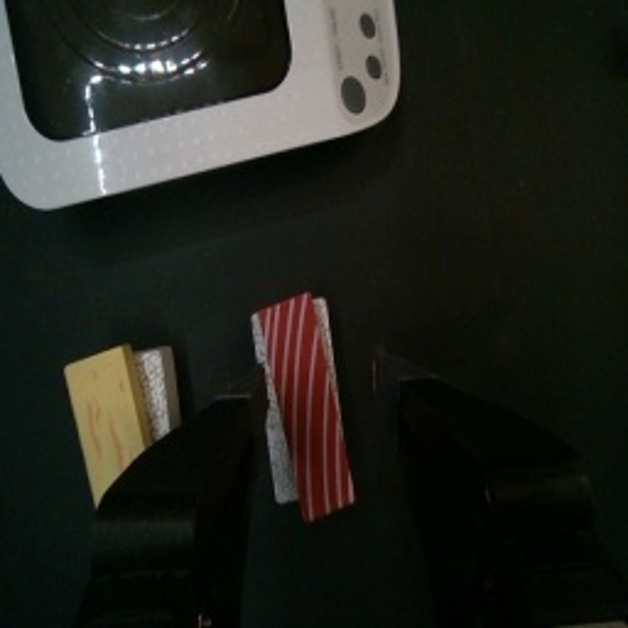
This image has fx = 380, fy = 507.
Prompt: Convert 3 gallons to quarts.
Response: 3 gallons is equal to 12 quarts.

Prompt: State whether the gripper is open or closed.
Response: Open

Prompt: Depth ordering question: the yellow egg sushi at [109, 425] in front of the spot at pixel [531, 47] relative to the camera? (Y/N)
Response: Y

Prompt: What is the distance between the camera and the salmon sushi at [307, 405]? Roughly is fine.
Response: Approx. 17 cm

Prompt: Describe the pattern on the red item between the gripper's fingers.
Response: It has thin, pale stripes running across its red surface.

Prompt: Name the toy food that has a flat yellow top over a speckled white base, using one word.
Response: Sushi

